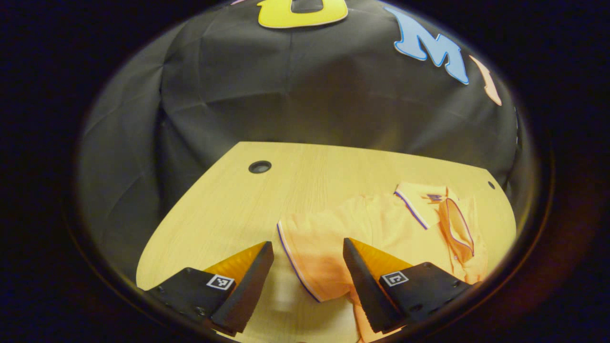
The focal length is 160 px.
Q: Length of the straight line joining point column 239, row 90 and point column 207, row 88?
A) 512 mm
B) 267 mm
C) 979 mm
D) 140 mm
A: D) 140 mm
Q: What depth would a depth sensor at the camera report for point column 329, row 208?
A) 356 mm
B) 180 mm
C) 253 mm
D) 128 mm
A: C) 253 mm
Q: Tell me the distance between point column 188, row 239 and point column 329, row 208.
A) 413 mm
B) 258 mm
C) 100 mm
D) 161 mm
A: B) 258 mm
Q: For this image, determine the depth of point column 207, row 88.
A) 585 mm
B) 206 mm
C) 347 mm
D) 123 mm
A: C) 347 mm
